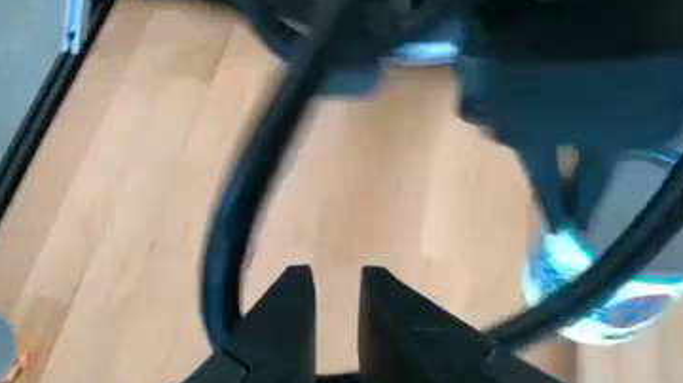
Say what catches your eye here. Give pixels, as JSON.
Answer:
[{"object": "dark cable", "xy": [236, 215]}]

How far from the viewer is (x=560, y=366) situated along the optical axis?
0.533 meters

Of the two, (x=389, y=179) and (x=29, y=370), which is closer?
(x=29, y=370)

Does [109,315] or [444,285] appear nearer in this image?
[109,315]

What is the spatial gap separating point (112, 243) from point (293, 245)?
164 mm

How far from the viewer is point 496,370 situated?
2.78 inches

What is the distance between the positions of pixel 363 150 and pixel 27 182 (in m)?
0.329

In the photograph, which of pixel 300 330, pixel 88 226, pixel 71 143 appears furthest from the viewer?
pixel 71 143

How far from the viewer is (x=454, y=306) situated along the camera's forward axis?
0.552 meters

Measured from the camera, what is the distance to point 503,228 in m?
0.596

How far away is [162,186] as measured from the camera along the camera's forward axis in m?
0.572

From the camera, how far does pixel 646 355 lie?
19.83 inches

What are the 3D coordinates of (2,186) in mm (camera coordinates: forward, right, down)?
(548, -322, -5)

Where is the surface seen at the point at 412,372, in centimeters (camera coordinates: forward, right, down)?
(7.6, 0.8, 2.2)

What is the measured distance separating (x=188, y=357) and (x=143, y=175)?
7.28 inches

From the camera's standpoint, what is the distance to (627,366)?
0.497 meters

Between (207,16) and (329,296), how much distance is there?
1.165 feet

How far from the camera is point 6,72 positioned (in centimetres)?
158.4
